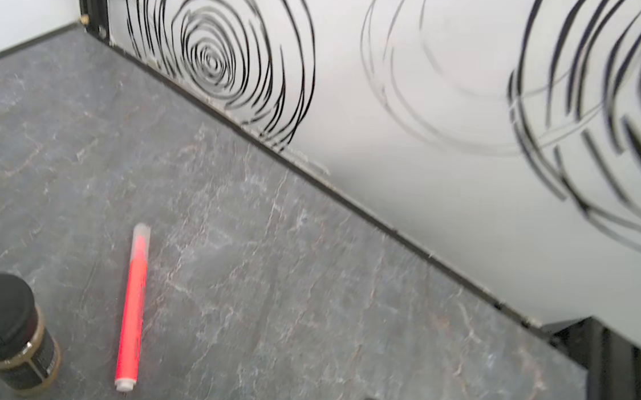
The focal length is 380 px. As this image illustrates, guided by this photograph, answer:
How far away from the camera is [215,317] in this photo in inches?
12.42

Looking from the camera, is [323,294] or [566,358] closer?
[323,294]

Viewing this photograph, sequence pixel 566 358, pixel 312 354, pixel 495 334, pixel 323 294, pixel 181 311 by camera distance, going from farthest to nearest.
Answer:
pixel 566 358, pixel 495 334, pixel 323 294, pixel 312 354, pixel 181 311

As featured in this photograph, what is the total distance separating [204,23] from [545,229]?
1.437ft

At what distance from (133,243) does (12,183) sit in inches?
5.39

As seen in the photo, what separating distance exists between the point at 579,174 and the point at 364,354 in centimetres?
24.0

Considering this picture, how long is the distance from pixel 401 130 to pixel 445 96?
0.056 metres

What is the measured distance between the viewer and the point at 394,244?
43.8 cm

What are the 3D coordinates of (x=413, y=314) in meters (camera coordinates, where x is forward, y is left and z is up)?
(0.393, -0.083, -0.102)

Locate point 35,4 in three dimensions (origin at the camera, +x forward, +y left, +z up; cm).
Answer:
(44.3, 38.3, 24.8)

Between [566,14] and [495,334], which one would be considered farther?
[495,334]

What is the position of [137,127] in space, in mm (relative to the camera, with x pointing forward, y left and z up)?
(408, 213, 78)

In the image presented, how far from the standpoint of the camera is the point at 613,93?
34.9 centimetres

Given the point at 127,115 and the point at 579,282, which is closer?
the point at 127,115

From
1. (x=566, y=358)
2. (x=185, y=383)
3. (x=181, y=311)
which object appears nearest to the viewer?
(x=185, y=383)

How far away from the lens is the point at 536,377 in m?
0.400

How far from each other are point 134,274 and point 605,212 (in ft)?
1.370

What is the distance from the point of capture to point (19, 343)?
0.575 ft

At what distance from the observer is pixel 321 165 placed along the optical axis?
1.685 ft

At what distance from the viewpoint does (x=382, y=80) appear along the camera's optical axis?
417mm

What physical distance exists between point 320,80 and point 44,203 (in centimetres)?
31.7

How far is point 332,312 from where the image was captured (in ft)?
1.185

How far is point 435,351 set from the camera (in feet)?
1.239
